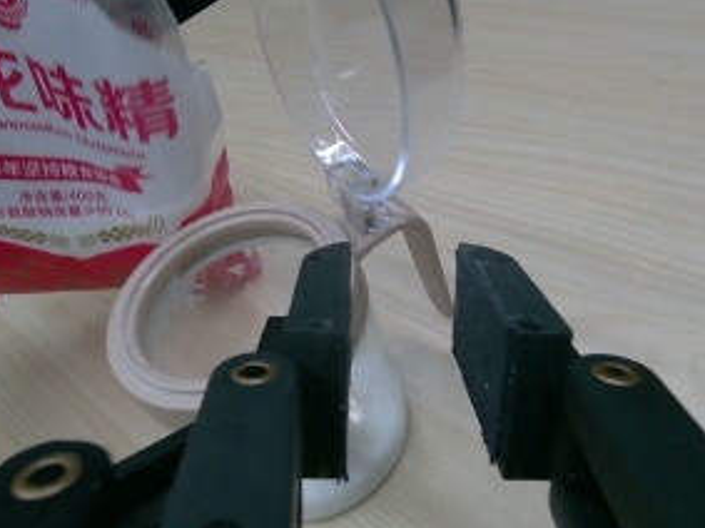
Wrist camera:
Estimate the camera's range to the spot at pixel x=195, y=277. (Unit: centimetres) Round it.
19

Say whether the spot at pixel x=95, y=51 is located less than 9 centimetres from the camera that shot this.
no

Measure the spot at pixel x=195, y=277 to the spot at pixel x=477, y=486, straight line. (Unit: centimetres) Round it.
13

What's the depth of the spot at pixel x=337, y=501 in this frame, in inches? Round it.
8

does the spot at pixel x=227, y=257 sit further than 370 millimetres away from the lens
no

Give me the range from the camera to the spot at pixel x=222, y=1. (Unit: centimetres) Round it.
62

